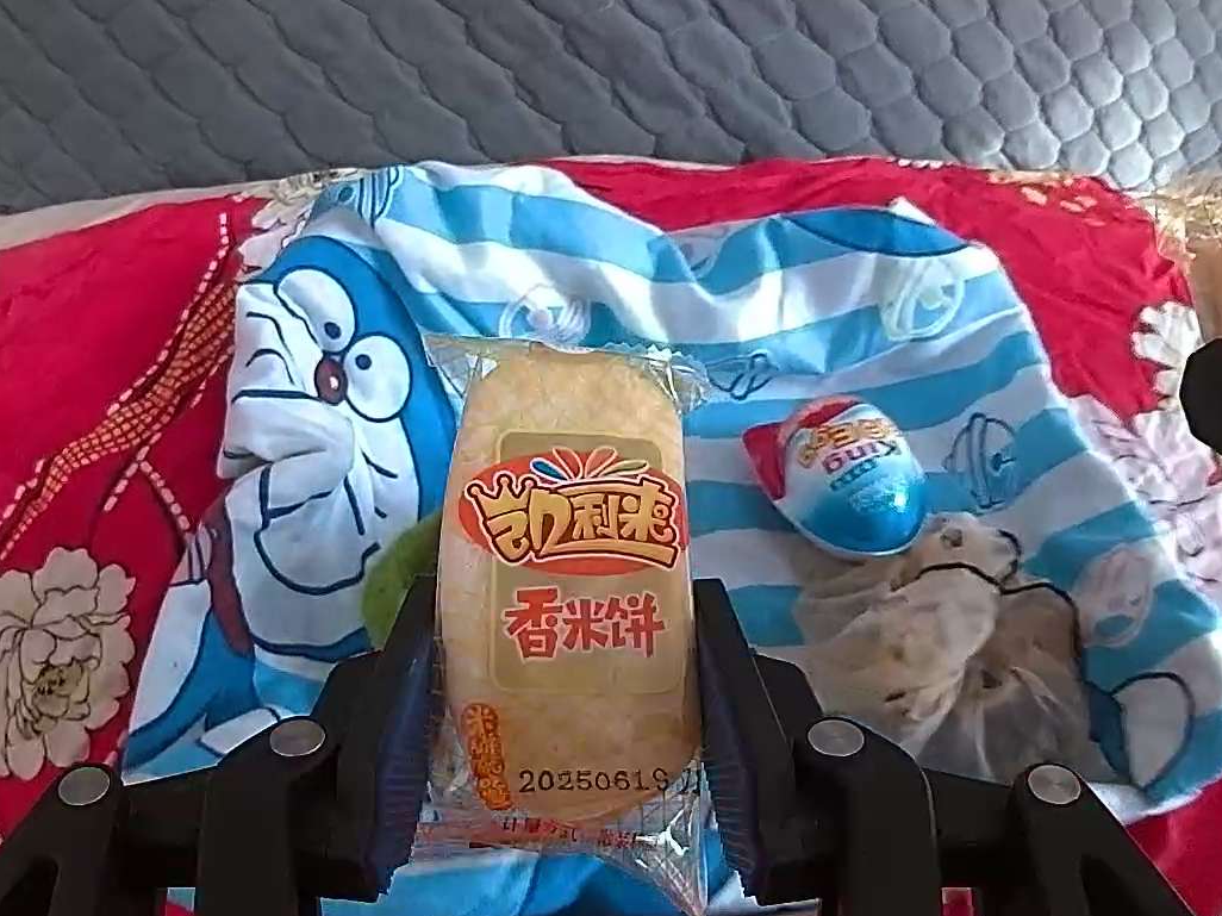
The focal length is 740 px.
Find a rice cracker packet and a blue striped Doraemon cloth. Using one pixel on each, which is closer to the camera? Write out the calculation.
Rice cracker packet: at (569, 737), depth ≈ 9.3 cm
Blue striped Doraemon cloth: at (880, 307), depth ≈ 26.7 cm
Comparison: 9.3 < 26.7
Answer: rice cracker packet
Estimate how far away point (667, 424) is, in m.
0.124
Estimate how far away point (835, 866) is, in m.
0.060
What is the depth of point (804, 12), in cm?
45.2
